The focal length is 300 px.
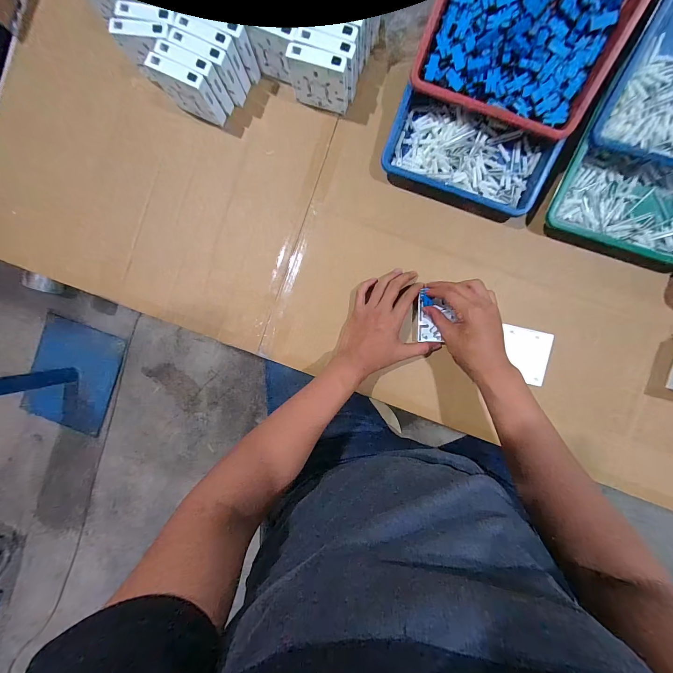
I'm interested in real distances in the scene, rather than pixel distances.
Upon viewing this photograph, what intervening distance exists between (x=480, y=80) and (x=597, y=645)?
23.42 inches

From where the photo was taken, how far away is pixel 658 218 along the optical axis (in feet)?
1.49

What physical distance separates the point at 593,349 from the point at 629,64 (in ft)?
1.26

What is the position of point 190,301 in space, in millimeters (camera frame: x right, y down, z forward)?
(-261, -62, 539)

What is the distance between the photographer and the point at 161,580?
8.75 inches

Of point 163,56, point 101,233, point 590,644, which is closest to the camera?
point 590,644

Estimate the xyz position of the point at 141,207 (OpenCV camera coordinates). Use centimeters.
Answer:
(-34.1, -22.5, 52.8)

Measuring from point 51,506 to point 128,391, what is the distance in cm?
58.7

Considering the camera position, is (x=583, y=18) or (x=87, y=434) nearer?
(x=583, y=18)

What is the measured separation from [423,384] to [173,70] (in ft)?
1.96

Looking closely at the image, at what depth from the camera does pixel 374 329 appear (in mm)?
453

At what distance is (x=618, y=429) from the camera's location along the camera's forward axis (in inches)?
18.98

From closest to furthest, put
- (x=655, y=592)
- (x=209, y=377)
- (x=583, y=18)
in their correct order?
(x=655, y=592), (x=583, y=18), (x=209, y=377)

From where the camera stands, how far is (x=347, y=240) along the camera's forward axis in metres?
0.51

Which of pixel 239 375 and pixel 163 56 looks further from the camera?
pixel 239 375

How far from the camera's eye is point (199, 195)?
0.53 meters

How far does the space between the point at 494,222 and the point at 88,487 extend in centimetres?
181.0

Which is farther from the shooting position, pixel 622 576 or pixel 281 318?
pixel 281 318

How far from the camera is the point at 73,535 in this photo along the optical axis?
4.330 ft

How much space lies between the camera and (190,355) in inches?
48.45

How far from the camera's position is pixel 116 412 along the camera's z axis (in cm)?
135.4

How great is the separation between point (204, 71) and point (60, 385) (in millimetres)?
1433

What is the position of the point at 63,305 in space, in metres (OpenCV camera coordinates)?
(-1.205, -0.135, 1.335)
